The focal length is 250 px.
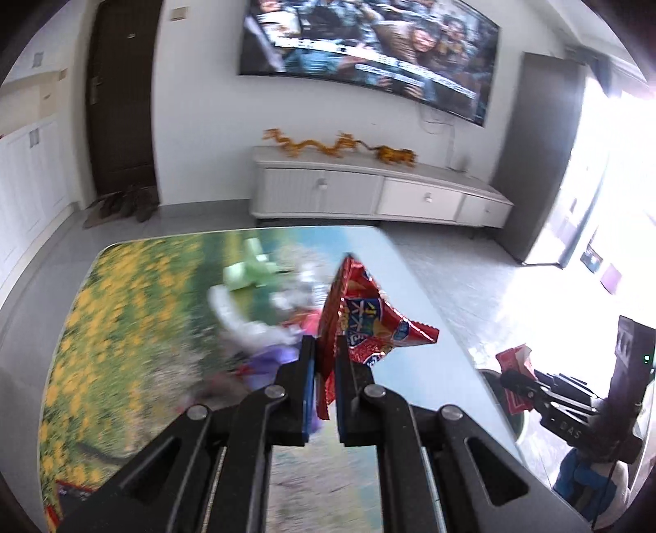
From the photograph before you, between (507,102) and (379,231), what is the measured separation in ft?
6.43

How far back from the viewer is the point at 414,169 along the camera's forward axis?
1.29 metres

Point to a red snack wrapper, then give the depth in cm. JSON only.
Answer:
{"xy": [369, 323], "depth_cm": 13.2}

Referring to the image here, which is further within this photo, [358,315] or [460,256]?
[460,256]

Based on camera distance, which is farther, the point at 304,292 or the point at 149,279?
the point at 149,279

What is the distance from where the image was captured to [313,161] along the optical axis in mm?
1073

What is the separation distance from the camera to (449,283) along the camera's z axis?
3.918 feet

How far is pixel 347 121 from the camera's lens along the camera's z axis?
1.19 metres

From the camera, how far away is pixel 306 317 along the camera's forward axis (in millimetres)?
270

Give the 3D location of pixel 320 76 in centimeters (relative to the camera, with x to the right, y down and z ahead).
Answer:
(-2.3, -97.8, 94.5)

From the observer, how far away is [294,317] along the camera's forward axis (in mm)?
277

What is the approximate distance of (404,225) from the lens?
1.59 metres

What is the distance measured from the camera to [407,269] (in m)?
0.42

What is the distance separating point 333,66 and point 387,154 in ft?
1.88

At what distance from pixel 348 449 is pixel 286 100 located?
1.37 meters

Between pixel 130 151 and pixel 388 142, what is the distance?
1.93 m

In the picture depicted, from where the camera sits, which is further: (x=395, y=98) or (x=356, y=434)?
(x=395, y=98)

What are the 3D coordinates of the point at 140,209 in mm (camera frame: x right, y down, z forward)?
(-1171, -426, 1250)
